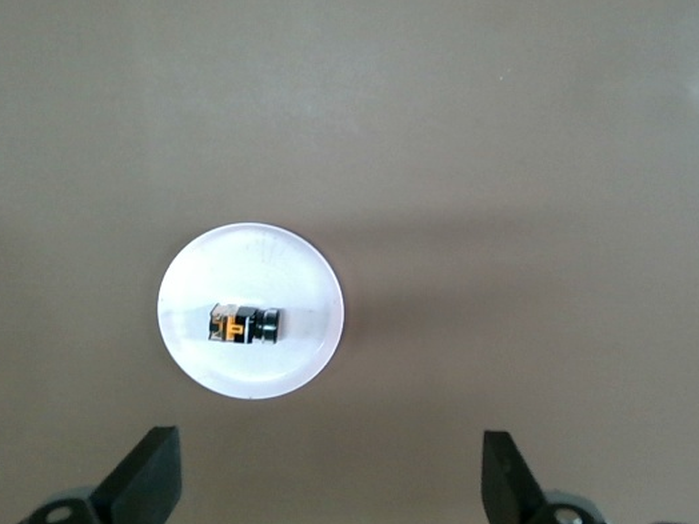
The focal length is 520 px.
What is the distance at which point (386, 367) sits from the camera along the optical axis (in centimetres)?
55.8

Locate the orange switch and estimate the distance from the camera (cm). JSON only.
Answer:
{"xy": [243, 326], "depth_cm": 50.7}

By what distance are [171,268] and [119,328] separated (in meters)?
0.09

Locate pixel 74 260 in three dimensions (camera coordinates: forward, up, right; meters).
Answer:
(0.526, 0.001, -0.276)

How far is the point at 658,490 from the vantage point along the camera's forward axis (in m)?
0.60

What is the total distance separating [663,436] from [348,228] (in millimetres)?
441

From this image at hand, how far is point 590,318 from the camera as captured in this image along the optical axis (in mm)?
553

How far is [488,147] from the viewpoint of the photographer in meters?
0.51

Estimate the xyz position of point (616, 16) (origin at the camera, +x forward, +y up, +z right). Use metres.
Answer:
(0.491, 0.242, 0.263)

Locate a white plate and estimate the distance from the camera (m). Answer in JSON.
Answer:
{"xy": [288, 268], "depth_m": 0.532}

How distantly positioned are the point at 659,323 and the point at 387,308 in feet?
1.00

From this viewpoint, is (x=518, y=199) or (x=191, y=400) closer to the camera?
(x=518, y=199)

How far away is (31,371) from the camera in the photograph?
0.55 meters

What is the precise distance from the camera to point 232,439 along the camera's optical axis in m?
0.57

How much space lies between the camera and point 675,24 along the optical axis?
49.4 cm

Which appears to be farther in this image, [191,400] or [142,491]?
[191,400]

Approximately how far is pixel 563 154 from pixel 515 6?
15.2 centimetres

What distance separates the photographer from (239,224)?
0.51 meters

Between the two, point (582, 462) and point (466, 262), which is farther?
point (582, 462)
